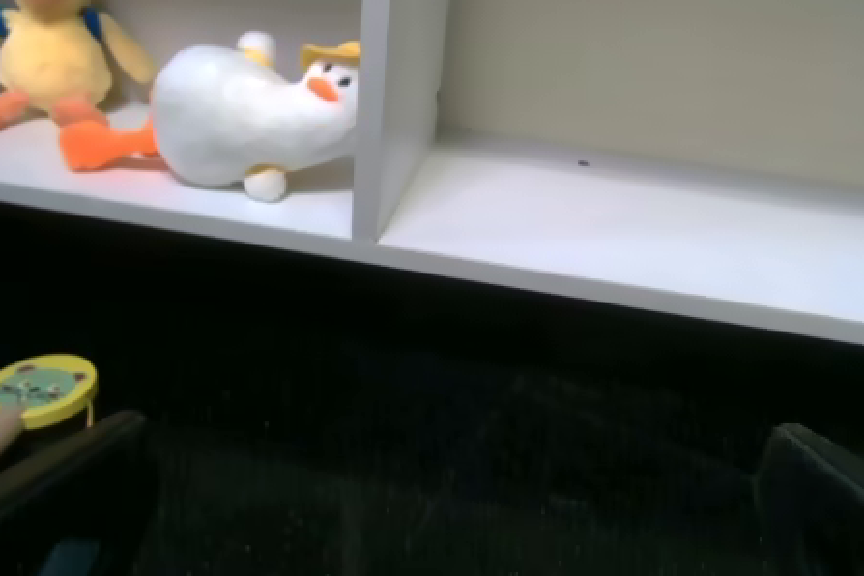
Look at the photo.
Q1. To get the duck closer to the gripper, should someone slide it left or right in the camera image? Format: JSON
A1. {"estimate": "right"}

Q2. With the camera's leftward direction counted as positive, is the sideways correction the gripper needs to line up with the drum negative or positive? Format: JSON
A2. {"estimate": "positive"}

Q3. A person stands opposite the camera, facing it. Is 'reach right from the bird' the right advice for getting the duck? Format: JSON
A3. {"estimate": "yes"}

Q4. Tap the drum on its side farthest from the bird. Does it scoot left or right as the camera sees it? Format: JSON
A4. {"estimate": "right"}

